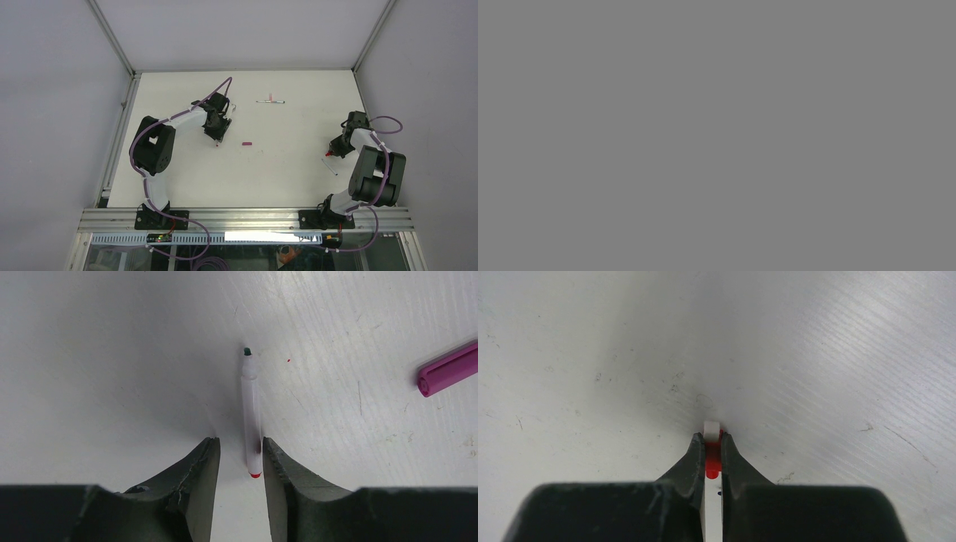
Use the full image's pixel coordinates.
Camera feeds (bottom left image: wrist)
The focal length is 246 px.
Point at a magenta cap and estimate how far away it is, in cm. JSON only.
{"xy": [448, 370], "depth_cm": 12.5}
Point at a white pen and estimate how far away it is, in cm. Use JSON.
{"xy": [251, 406], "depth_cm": 14.0}
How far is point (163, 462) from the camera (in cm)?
16.1
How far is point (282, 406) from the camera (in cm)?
14.2
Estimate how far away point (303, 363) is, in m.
0.129
